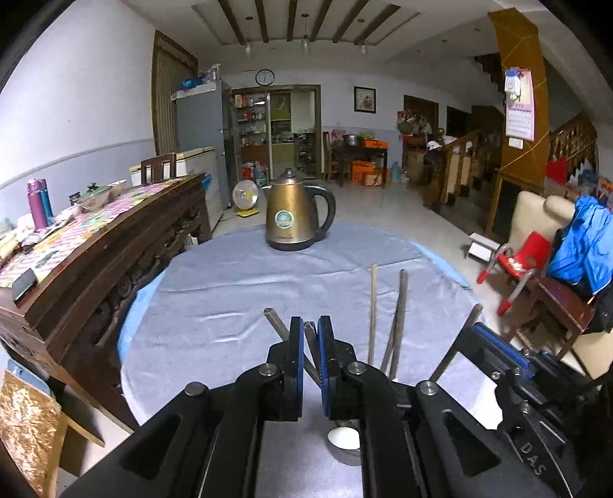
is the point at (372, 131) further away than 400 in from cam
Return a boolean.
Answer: false
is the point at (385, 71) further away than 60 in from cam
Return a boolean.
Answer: true
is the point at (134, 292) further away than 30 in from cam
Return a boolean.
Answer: false
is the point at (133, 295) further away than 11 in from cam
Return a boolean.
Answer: true
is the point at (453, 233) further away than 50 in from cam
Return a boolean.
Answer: true
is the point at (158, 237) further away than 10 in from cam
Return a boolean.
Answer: true
